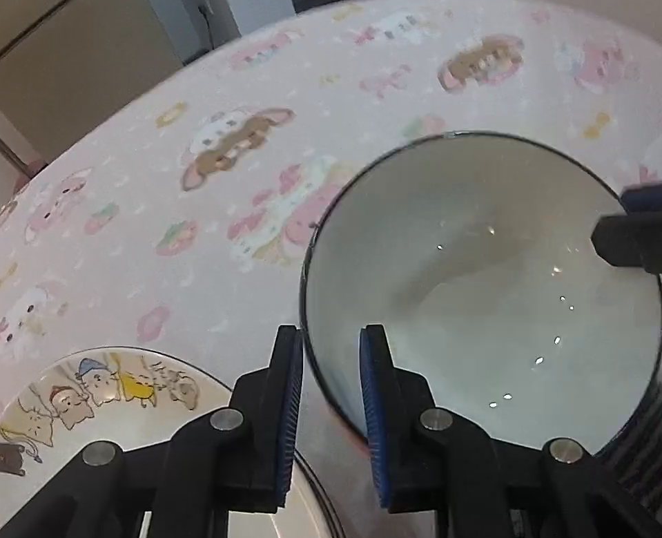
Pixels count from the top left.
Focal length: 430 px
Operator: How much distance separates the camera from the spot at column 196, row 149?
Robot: 30.8 cm.
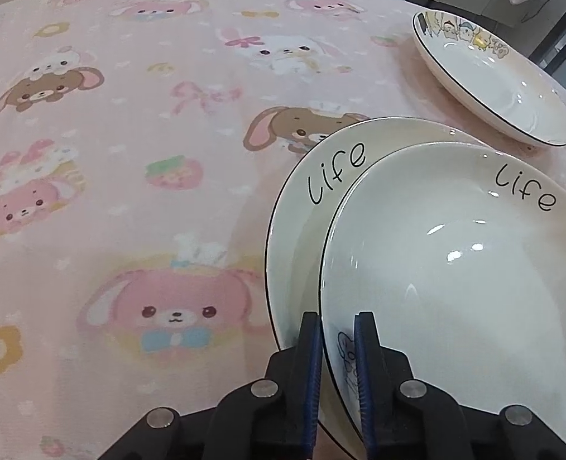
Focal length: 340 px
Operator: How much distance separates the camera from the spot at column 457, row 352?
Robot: 13.8 cm.
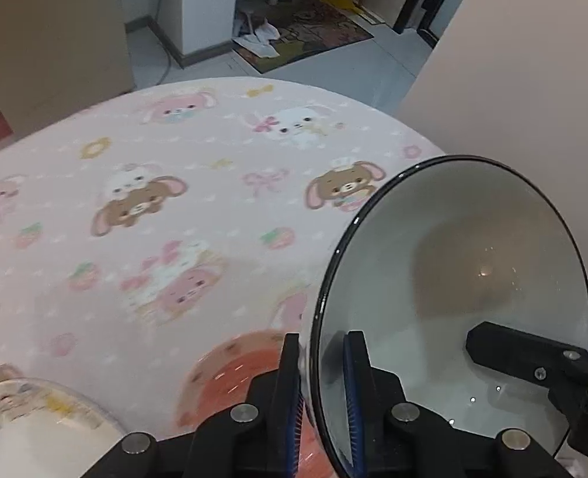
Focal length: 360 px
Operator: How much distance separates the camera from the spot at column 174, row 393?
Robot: 25.1 cm.
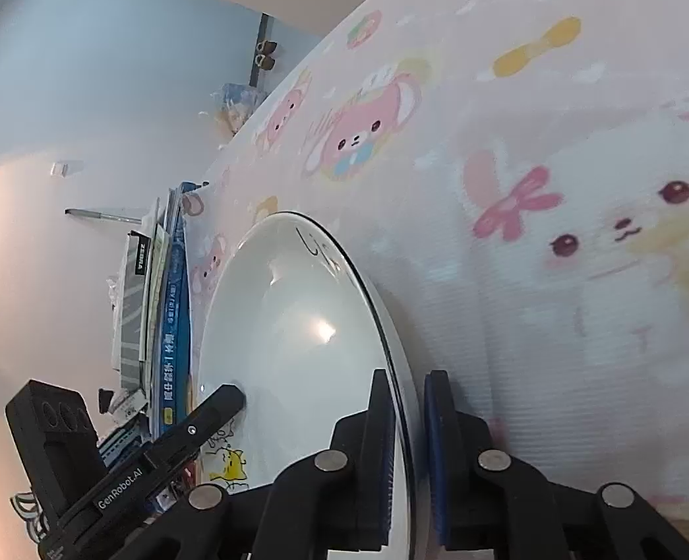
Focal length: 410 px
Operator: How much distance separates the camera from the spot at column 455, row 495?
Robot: 6.9 cm.
